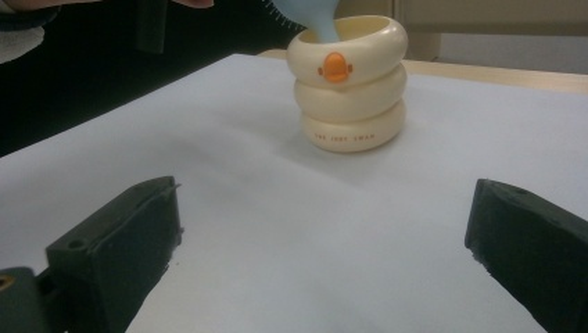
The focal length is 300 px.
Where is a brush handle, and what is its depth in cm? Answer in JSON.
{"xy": [154, 38], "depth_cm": 26.4}
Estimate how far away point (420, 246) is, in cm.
18.9
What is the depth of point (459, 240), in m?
0.19
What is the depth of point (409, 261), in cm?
18.3
